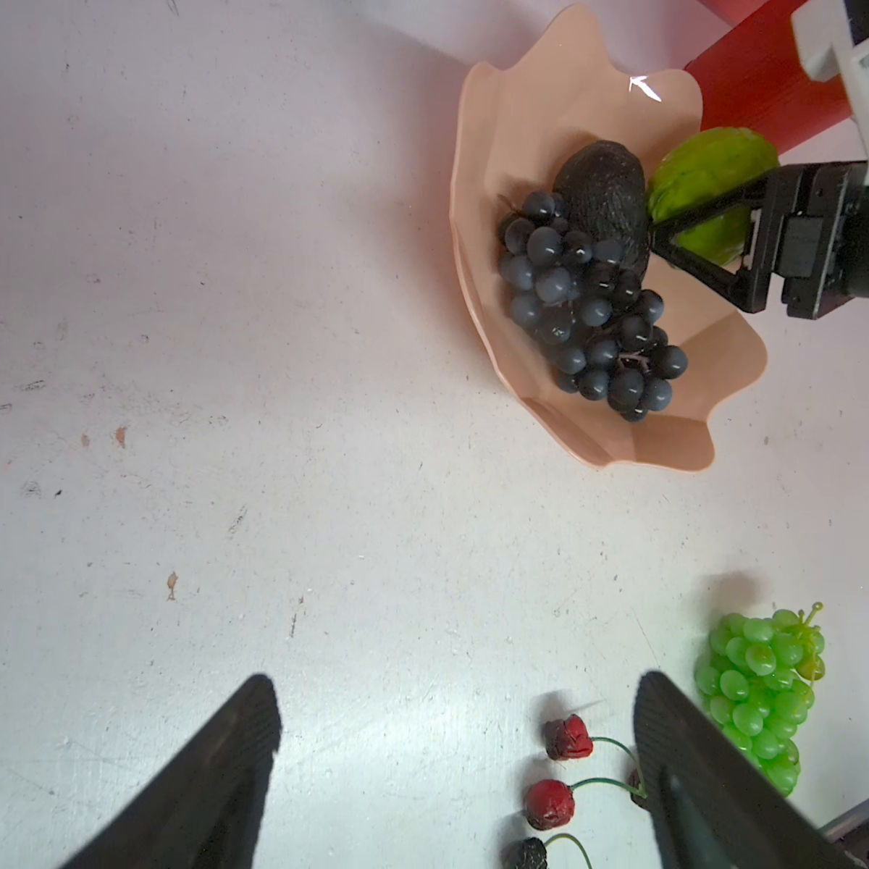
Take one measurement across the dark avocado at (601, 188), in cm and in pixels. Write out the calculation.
Actual size ≈ 6.4 cm
Opposite edges: (567, 159), (648, 228)
Size in pixels = √((648 − 567)² + (228 − 159)²) = 106 px
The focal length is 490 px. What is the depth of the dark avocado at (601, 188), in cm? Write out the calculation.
Depth = focal length × actual size ÷ size in pixels = 490 × 6.4 ÷ 106 = 29.6 cm
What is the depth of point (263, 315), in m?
0.239
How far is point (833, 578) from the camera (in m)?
0.479
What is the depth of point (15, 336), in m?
0.193
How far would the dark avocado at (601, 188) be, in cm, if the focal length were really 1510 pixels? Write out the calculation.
Depth = focal length × actual size ÷ size in pixels = 1510 × 6.4 ÷ 106 = 91.2 cm
